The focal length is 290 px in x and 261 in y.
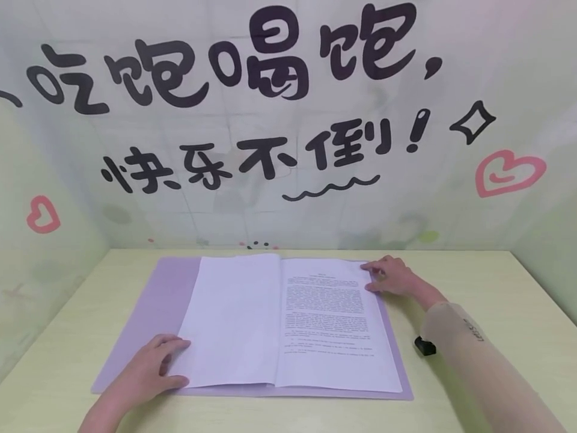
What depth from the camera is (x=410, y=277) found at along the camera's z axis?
0.526m

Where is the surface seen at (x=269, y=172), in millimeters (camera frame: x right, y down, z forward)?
(-38, -95, 568)

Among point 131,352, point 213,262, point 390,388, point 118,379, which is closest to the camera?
point 118,379

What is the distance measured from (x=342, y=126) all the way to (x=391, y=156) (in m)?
0.122

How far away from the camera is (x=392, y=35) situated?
41.6 cm

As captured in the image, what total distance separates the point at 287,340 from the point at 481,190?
1.654 feet

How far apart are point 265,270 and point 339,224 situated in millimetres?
206

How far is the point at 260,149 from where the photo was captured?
52.7 centimetres

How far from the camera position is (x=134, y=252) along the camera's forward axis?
0.717 metres

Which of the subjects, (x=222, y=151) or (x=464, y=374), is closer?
(x=464, y=374)

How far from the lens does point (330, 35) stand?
0.403 meters

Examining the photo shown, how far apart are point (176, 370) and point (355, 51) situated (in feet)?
2.063

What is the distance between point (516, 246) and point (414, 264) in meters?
0.319

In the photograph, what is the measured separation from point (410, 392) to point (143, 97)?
2.190 feet

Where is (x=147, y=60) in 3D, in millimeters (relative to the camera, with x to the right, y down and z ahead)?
(-210, -256, 421)

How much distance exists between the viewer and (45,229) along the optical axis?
0.538 m

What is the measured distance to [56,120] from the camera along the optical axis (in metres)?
0.498

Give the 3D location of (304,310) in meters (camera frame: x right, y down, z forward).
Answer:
(0.032, 0.203, 0.563)

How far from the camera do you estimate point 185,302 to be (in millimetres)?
588

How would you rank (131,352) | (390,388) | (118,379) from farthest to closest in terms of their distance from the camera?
1. (131,352)
2. (390,388)
3. (118,379)

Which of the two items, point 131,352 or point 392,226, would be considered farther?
point 392,226

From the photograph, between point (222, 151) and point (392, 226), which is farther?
point (392, 226)

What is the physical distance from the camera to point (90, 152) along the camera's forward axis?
1.790ft
